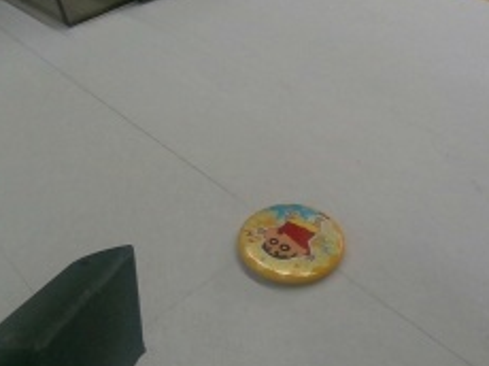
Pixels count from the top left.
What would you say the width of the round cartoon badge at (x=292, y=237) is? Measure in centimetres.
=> Maybe 4.3 cm.
